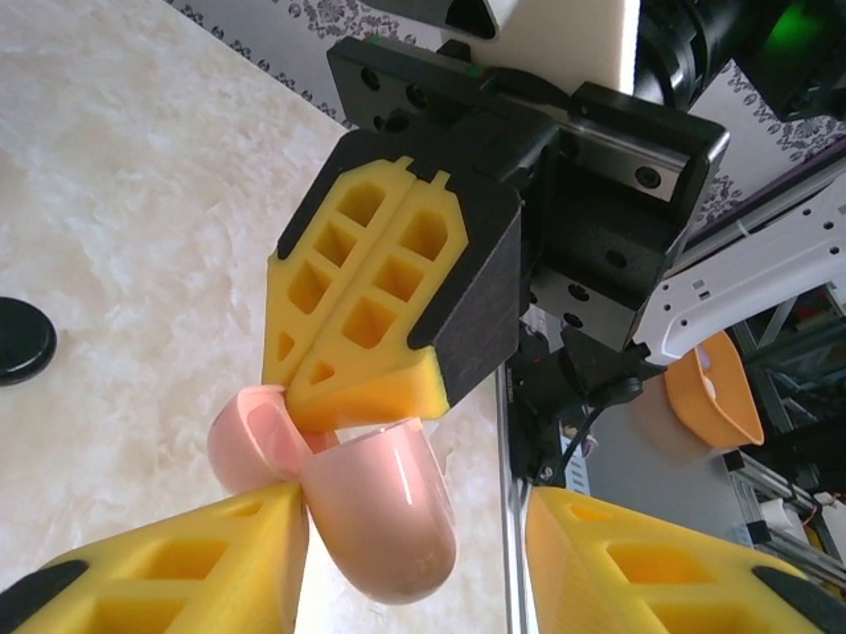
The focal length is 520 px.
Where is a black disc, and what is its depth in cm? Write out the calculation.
Pixel: (28, 333)
Endpoints: (28, 304), (28, 378)
Size in pixels = 378 - 304 = 74 px
True size: about 4.1 cm
Distance = focal length * true size / size in pixels = 520 * 4.1 / 74 = 28.8 cm
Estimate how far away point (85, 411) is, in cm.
29.0
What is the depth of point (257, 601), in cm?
6.4
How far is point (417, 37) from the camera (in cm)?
58.9
